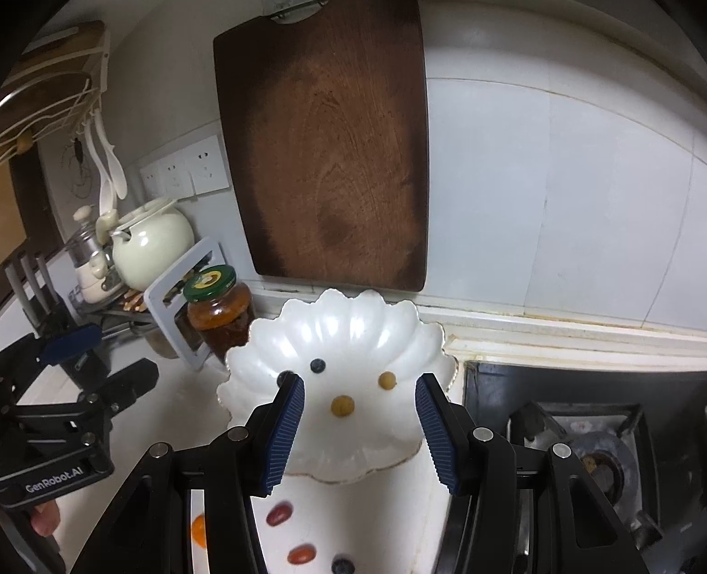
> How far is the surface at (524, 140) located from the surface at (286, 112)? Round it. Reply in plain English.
The distance from the surface at (524, 140) to the surface at (286, 112) is 11 in.
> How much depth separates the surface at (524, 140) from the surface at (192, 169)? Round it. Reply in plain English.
Taking the surface at (524, 140) as the reference, the surface at (192, 169) is farther away by 6 in.
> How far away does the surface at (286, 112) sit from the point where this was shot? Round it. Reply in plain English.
Relative to the camera, the surface at (286, 112) sits at a depth of 11 in.
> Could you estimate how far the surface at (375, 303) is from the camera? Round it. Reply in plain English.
The surface at (375, 303) lies at roughly 16 in from the camera.
